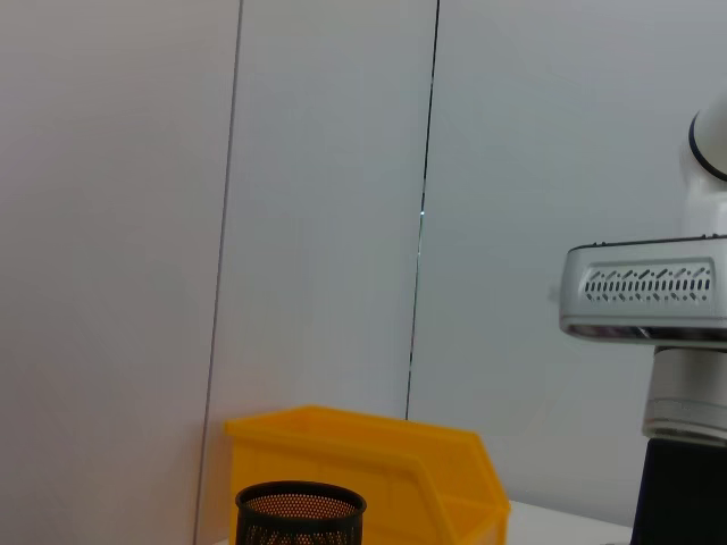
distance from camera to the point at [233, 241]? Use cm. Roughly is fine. Roughly 65 centimeters
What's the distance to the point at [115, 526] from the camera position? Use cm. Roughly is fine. Roughly 55 centimeters
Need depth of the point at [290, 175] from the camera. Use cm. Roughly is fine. Roughly 72 centimeters
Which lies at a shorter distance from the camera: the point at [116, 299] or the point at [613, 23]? The point at [116, 299]
